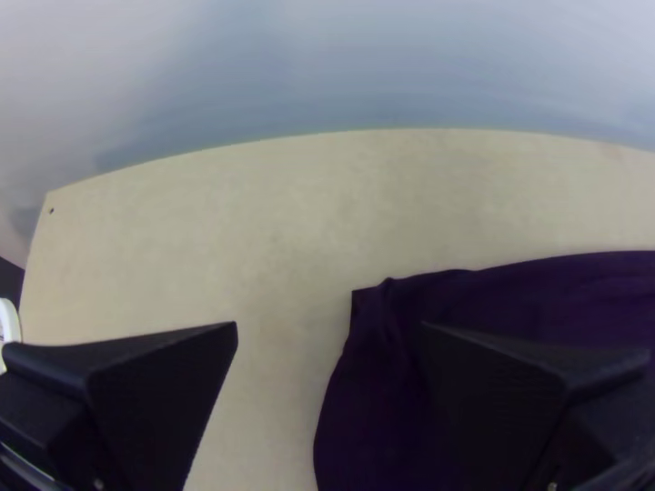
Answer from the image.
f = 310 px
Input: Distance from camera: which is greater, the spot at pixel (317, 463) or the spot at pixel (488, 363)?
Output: the spot at pixel (317, 463)
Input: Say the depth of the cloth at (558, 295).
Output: about 0.160 metres
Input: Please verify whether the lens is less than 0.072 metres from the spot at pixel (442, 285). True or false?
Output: false
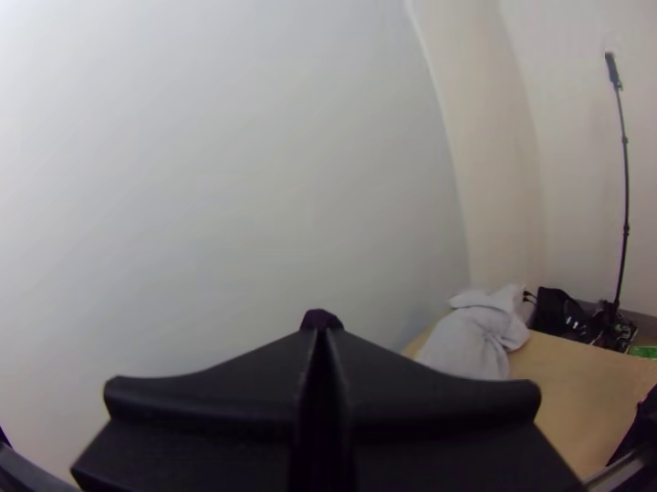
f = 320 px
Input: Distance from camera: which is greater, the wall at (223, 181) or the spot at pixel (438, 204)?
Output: the spot at pixel (438, 204)
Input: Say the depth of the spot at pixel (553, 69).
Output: about 1.121 metres
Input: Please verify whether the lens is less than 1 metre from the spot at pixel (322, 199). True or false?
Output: true
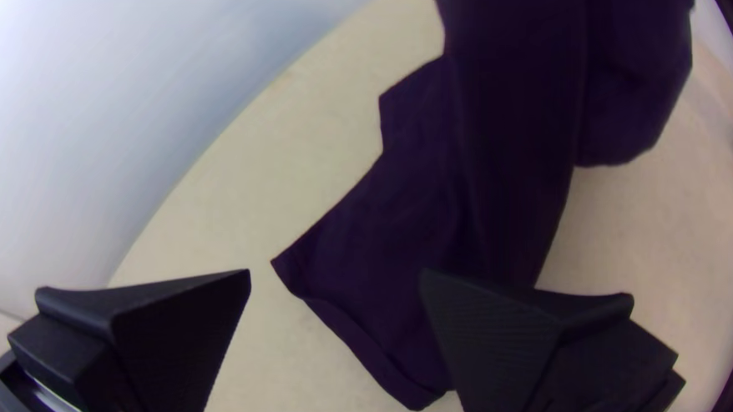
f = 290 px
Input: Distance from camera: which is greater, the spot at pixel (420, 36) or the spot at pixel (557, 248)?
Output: the spot at pixel (420, 36)
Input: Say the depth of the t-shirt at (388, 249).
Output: about 0.220 metres
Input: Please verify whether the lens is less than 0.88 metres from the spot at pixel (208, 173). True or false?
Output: true
